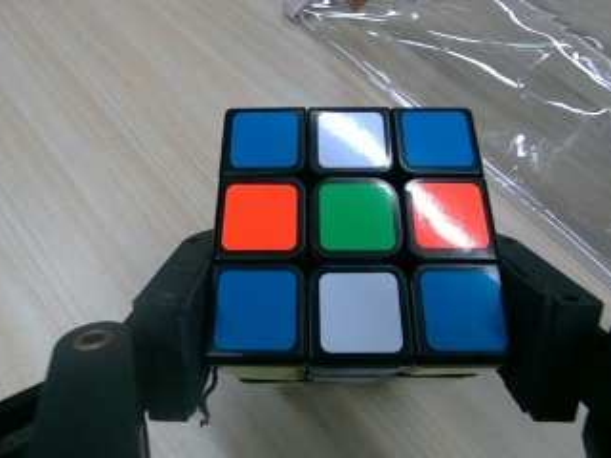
- Which is farther out, point column 564, row 92 or the scrambled puzzle cube at column 356, row 245?
- I think point column 564, row 92.
- Depth to point column 12, row 126, please.
- I'd estimate 0.178 m.
- Give me the depth of point column 199, row 424.
- 0.131 m or so.
- How far is point column 128, row 184 from where the picture was taken?
- Approximately 0.167 m.
- How far back from the lens is point column 163, row 65?
- Somewhere near 0.194 m.
